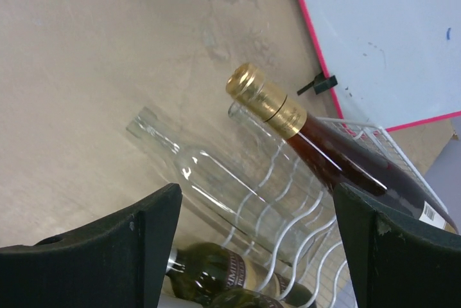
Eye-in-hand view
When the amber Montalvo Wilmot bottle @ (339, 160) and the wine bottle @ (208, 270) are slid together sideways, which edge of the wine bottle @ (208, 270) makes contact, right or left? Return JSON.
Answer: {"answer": "right"}
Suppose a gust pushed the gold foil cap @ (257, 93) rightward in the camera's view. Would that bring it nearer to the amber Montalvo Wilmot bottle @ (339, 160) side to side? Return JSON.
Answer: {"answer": "yes"}
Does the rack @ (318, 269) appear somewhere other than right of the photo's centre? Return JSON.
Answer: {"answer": "no"}
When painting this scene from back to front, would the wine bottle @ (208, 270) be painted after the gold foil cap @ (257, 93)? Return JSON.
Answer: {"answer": "no"}
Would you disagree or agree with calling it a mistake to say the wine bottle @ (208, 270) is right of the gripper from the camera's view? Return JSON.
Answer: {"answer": "agree"}
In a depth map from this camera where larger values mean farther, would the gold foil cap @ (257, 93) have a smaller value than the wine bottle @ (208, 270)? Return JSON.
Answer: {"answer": "yes"}
